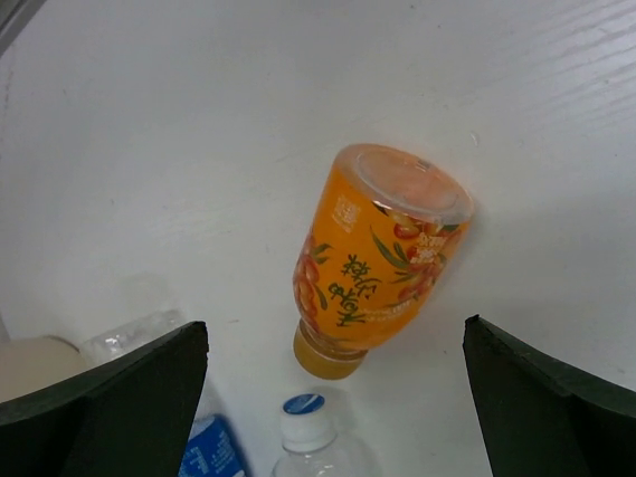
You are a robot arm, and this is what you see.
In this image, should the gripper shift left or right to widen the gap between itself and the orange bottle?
Left.
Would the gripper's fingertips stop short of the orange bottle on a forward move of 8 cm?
No.
